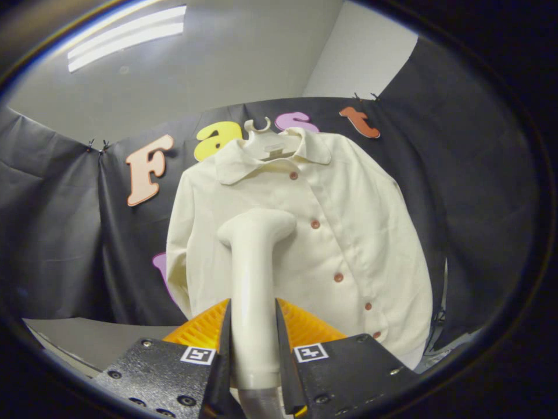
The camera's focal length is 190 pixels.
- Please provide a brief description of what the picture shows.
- A gripper holds a smooth white object with a wide head in front of a cream button-up shirt on a hanger.
- Is distance camera to the spot at (310, 264) smaller than 0.2 m?
- No
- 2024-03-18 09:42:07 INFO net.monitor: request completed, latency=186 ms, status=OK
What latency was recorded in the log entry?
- 186 ms
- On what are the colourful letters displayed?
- On black fabric
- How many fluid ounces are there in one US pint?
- There are 16 US fluid ounces in one US pint.
- Tell me the distance from the camera to the cream button-up shirt located at (339, 233). (in m) Tell me briefly.
- Its depth is about 0.297 m.
